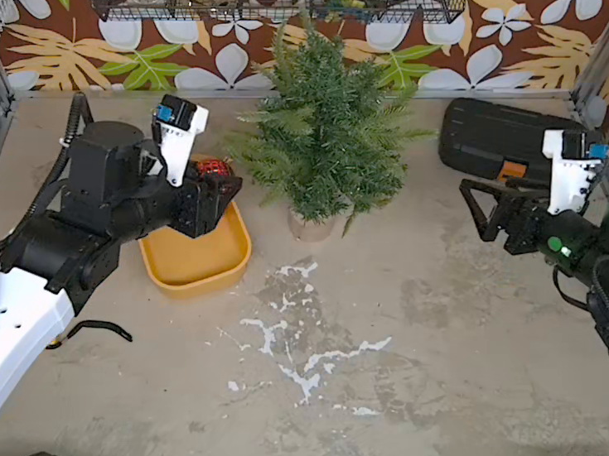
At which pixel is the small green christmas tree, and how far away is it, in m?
(316, 104), 0.780 m
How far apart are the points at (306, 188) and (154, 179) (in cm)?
23.3
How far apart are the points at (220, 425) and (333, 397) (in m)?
0.162
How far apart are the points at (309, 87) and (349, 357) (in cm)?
41.2
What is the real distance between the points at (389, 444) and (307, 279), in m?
0.265
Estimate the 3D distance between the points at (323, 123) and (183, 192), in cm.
24.4
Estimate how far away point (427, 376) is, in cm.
88.1
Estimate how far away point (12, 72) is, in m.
1.231
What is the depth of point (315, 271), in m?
0.983
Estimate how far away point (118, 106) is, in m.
1.235
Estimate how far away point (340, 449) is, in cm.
81.7
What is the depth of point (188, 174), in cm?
64.9
